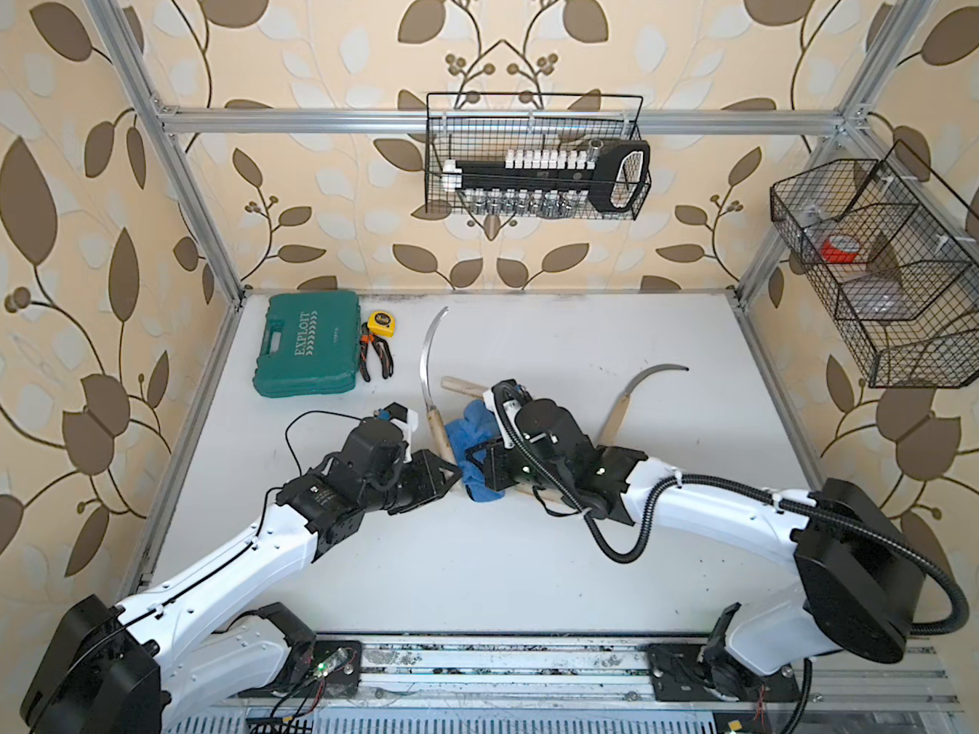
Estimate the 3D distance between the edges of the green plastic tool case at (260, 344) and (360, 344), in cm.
21.2
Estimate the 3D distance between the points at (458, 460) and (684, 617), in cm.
41.6
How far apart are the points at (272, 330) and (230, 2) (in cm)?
57.8
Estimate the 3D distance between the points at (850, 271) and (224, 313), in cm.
123.9
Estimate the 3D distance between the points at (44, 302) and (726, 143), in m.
1.123
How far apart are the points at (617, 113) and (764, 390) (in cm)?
61.3
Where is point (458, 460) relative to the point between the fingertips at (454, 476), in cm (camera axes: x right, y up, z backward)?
0.5, 2.4, -0.5
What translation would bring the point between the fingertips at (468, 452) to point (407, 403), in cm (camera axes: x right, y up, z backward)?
-9.0, 8.1, 5.1
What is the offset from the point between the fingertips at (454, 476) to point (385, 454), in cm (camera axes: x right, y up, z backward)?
-8.1, 6.9, 17.3
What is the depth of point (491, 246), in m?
1.161
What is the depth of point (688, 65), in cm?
87.8
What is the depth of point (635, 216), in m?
0.909
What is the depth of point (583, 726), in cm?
71.6
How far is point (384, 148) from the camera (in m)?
0.994
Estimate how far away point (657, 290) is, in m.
1.259
